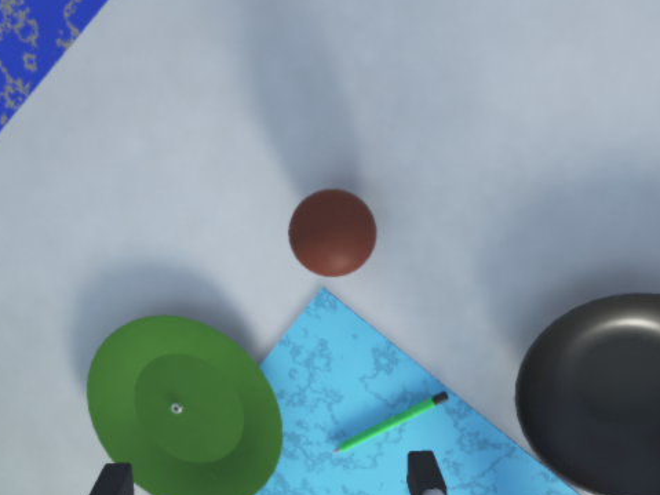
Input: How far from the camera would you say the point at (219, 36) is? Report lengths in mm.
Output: Depth: 505 millimetres.
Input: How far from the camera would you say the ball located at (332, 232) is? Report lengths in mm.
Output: Depth: 447 millimetres.
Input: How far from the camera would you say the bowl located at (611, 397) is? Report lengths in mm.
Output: Depth: 492 millimetres.
